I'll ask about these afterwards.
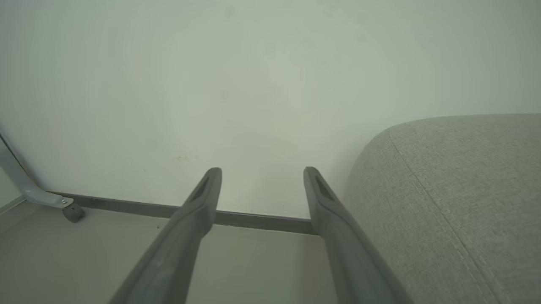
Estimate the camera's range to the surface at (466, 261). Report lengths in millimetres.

about 111 mm

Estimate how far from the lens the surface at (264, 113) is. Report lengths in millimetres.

about 389 mm

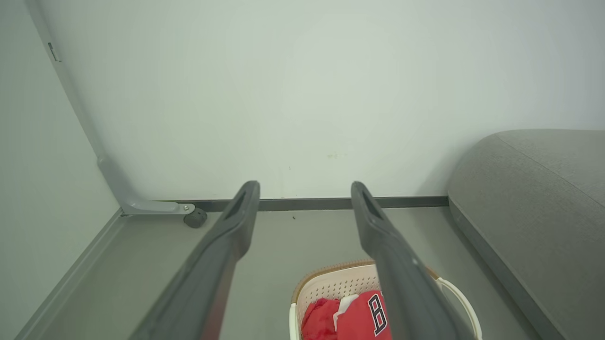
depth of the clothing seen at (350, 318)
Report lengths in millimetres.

about 431 mm

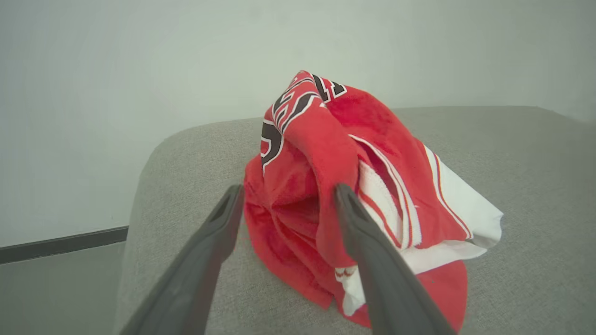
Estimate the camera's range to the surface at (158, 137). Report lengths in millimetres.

about 413 mm

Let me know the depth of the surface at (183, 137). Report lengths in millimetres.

about 277 mm

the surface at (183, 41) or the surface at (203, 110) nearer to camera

the surface at (183, 41)

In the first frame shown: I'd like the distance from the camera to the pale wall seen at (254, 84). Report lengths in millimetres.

about 365 mm

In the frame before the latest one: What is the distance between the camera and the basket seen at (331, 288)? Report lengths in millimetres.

about 475 mm

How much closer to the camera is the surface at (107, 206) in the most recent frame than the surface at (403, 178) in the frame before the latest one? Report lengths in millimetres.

259 mm

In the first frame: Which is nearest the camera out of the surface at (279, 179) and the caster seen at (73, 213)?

the surface at (279, 179)

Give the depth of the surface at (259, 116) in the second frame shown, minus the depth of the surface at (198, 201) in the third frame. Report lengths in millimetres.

396 mm

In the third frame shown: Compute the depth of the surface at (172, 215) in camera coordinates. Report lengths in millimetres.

about 191 mm

